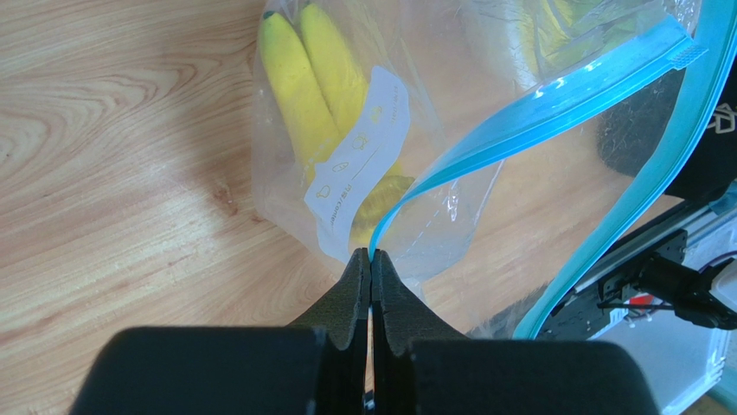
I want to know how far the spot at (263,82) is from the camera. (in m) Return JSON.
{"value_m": 0.290}

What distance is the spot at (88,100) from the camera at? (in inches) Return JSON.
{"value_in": 9.8}

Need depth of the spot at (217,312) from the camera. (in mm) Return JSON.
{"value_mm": 334}

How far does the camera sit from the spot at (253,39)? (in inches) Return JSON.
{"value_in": 10.9}

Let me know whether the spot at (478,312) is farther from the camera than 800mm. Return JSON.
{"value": false}

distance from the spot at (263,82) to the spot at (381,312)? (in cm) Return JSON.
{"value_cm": 25.5}

